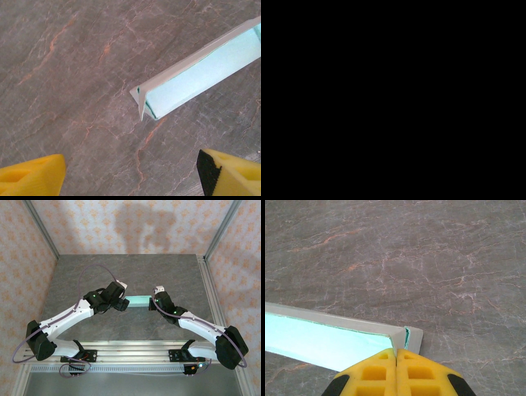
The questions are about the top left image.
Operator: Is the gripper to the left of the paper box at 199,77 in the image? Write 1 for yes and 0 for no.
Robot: 1
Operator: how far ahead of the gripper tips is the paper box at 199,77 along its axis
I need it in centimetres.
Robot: 9.6
